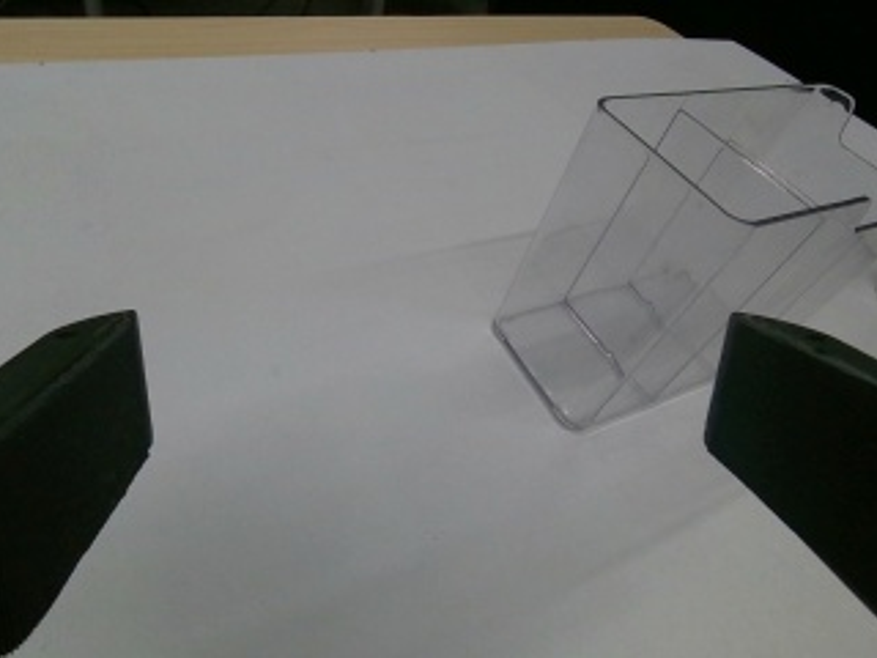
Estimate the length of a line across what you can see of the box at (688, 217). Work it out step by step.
Actual size ≈ 16.1 cm
Edges: (505, 344), (851, 106)
Apparent size = sqrt((851 - 505)^2 + (344 - 106)^2) = 420 px
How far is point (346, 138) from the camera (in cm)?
32.0
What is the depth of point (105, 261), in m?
0.23
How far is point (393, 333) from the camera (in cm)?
23.7
